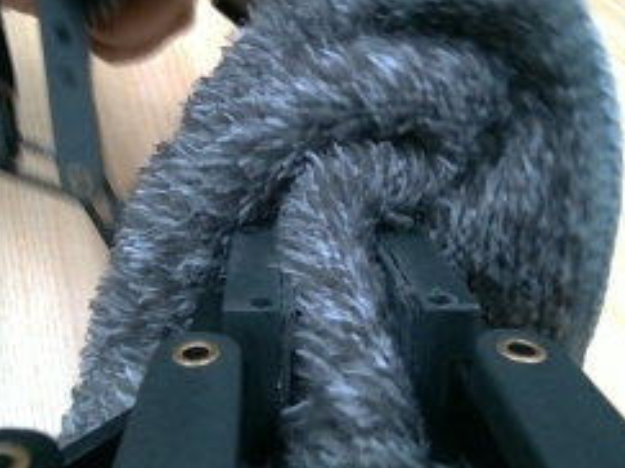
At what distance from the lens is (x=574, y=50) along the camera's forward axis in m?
0.087

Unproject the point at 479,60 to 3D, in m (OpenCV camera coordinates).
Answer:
(0.027, -0.028, 0.091)

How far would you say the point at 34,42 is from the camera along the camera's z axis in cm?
31.5

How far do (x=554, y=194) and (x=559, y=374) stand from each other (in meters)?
0.037

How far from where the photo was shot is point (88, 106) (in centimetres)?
12.3

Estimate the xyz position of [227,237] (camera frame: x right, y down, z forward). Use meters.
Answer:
(-0.014, 0.001, 0.092)

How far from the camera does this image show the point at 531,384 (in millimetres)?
66

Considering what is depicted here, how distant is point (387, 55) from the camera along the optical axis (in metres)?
0.089

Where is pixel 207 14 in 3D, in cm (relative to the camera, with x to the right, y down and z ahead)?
(-6.9, -14.3, 35.7)

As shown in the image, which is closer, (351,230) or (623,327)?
(351,230)

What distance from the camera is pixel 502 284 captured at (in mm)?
99

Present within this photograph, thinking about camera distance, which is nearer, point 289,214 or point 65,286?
point 289,214

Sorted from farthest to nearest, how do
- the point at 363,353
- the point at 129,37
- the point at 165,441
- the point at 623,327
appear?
the point at 623,327
the point at 129,37
the point at 363,353
the point at 165,441

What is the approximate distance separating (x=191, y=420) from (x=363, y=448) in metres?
0.025

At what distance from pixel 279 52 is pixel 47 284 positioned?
0.560 ft

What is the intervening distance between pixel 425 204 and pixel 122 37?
0.404ft

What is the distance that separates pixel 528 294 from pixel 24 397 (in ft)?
0.562

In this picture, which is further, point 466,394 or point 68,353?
point 68,353

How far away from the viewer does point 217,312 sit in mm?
84

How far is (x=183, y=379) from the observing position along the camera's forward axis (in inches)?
2.54

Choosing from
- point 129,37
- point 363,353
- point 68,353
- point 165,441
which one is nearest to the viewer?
point 165,441

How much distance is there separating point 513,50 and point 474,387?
0.173 feet

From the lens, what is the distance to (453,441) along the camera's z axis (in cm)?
7.8
